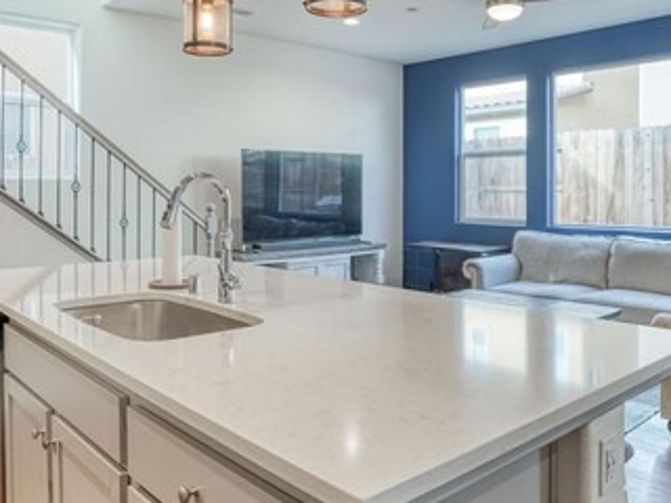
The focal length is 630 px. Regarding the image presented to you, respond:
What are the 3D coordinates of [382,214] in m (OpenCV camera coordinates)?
(0.56, -0.45, 7.39)

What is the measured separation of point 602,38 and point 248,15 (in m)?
3.25

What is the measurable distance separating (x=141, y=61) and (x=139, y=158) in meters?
0.81

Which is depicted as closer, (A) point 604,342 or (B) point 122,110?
(A) point 604,342

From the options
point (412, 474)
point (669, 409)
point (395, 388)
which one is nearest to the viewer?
point (412, 474)

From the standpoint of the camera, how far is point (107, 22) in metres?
5.03

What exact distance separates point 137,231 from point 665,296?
425cm

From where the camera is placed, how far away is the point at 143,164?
5351mm

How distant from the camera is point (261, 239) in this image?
226 inches

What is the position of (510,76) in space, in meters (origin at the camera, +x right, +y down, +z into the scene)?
(1.83, -1.83, 6.42)

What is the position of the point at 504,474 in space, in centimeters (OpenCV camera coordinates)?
(30, 39, 117)

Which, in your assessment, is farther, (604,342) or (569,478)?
(604,342)

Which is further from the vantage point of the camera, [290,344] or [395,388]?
[290,344]

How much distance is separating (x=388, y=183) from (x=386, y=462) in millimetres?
6681

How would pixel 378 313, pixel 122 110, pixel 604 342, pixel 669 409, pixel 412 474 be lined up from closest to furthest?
1. pixel 412 474
2. pixel 604 342
3. pixel 378 313
4. pixel 669 409
5. pixel 122 110

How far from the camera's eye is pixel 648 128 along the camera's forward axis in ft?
18.3

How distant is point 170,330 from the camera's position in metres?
2.23

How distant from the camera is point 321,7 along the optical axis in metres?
1.76

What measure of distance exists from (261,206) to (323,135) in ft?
4.50

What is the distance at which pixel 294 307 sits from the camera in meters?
1.97

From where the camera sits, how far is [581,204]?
6.11 m

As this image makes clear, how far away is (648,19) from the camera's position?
5.34 m

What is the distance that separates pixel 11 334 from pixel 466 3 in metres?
4.12
